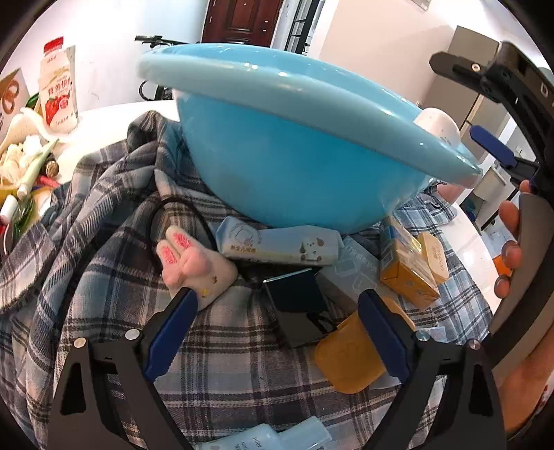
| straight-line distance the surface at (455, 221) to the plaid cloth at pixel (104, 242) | 48.0 centimeters. |
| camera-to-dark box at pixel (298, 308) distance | 10.7 centimeters. |
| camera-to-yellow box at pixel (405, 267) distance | 12.3 centimeters. |
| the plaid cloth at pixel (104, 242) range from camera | 9.8 centimeters. |
